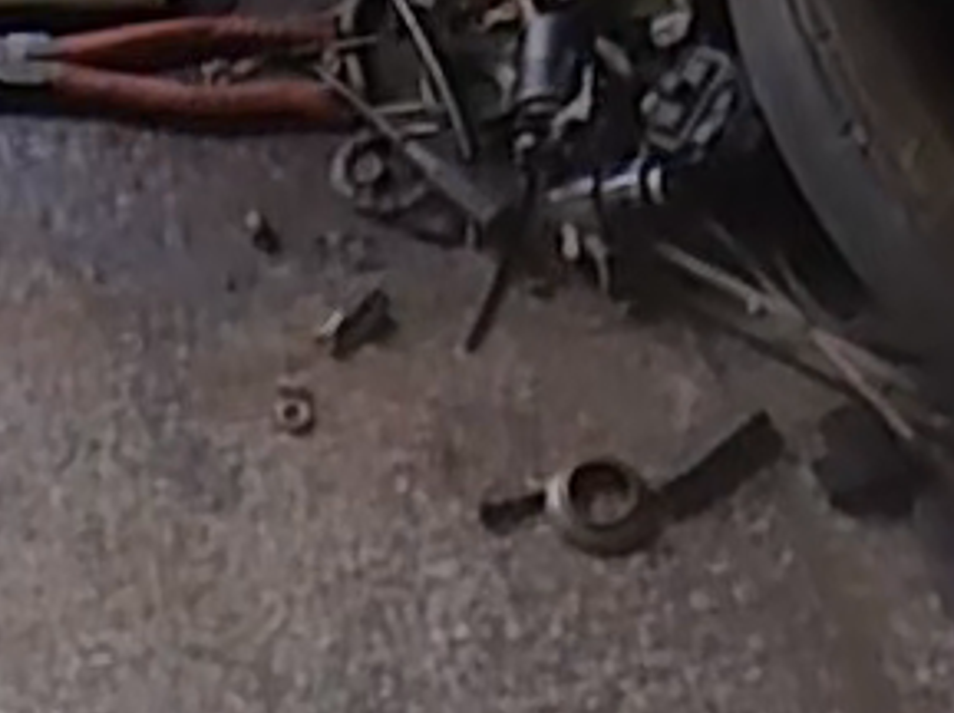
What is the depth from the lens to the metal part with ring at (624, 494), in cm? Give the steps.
Opposite edges: (484, 528), (784, 445)
Actual size across the view ~ 11.6 cm
Size in the image = sqrt((784 - 484)**2 + (528 - 445)**2) = 311 px
Focal length ~ 2040 px
Distance = focal length * actual size / size in the image = 2040 * 11.6 / 311 = 76.1 cm
